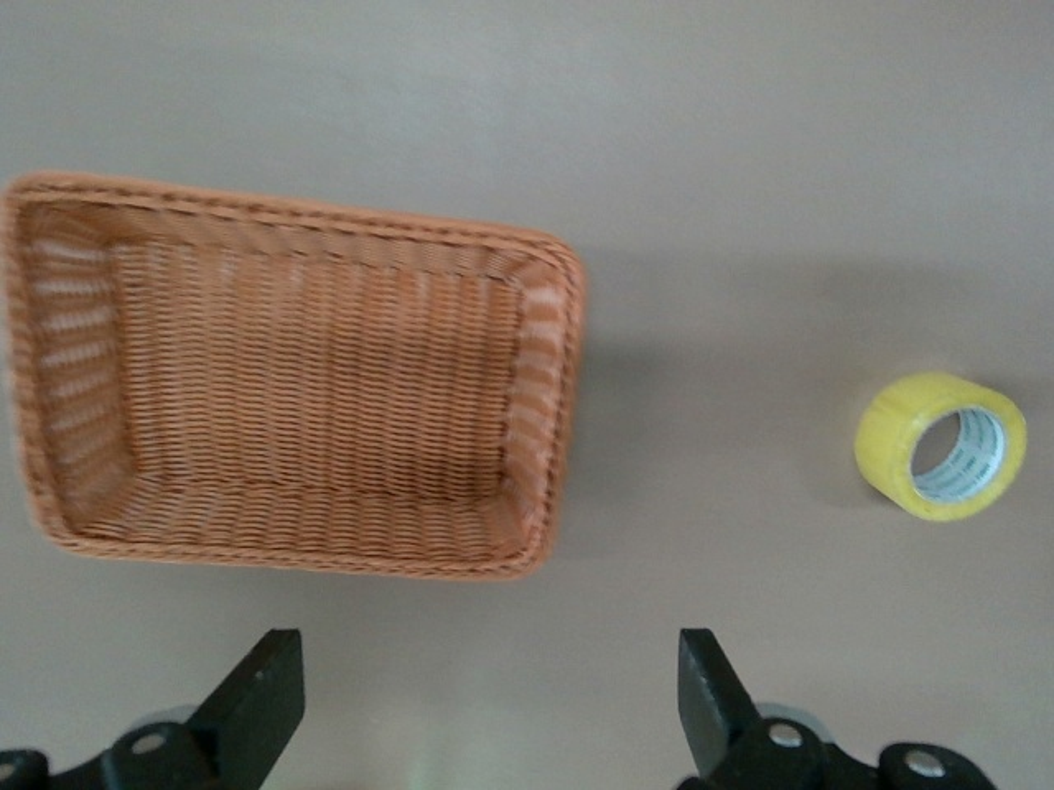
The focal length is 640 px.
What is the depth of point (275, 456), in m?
0.470
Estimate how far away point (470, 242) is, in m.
0.387
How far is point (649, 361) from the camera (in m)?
0.482
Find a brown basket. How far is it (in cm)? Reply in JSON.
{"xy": [261, 379], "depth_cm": 45.2}
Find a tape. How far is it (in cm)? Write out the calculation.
Position in the image: (972, 478)
Edge pixels: (866, 409), (1012, 482)
Size in pixels = sqrt((1012 - 866)**2 + (482 - 409)**2) = 163 px
Actual size ~ 12.4 cm
Distance from the camera = focal length * actual size / size in pixels = 640 * 12.4 / 163 = 48.7 cm
